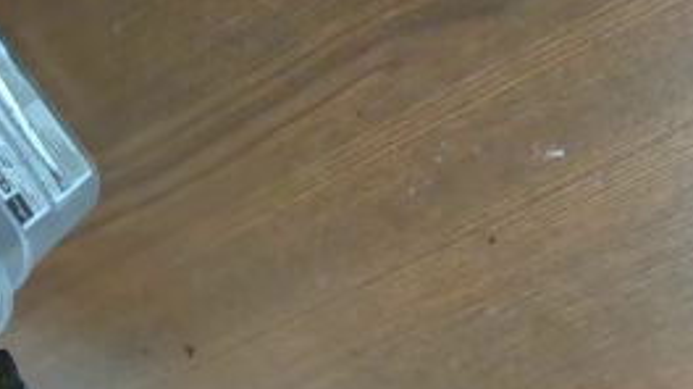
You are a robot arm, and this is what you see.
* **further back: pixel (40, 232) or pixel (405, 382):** pixel (405, 382)
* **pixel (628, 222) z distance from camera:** 33.0 centimeters
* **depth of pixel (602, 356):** 35.4 centimeters
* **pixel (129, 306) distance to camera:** 38.3 centimeters
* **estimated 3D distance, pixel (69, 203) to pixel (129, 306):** 6.7 centimeters
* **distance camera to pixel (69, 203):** 33.4 centimeters
